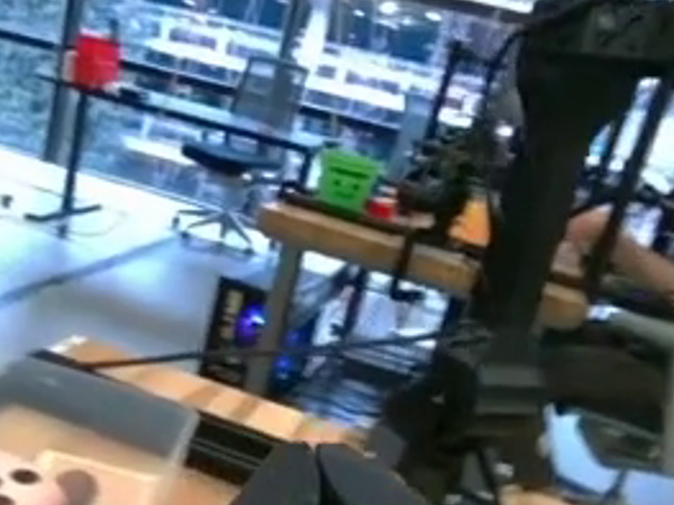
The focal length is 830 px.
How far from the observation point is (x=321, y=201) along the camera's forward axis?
7.028 ft

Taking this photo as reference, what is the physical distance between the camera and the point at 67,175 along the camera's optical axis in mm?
4865

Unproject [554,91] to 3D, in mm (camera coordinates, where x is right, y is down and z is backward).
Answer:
(140, -104, -575)

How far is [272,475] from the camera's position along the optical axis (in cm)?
9.2

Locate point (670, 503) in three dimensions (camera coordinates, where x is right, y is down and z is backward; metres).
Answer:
(0.857, 0.654, -2.191)

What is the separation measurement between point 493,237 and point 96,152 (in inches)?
188.37

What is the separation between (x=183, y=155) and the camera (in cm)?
488.9

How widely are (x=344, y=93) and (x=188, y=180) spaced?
1075mm

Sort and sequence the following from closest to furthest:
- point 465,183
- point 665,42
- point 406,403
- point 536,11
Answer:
1. point 665,42
2. point 536,11
3. point 406,403
4. point 465,183

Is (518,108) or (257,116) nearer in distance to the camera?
(518,108)

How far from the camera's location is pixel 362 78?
15.120 feet

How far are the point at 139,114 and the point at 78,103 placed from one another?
0.364 m

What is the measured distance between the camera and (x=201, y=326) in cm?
357.6

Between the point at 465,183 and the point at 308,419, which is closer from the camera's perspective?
the point at 308,419

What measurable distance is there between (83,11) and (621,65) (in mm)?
4929

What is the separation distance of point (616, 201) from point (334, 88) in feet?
9.623

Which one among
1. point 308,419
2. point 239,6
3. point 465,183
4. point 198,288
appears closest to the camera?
point 308,419

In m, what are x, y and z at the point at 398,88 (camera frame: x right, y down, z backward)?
(0.306, -0.856, -4.568)

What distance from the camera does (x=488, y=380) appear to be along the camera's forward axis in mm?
605

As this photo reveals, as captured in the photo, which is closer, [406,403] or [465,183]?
[406,403]

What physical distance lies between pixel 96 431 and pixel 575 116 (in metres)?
0.445

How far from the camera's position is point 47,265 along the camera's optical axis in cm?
388.9

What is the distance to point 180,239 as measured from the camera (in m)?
4.954
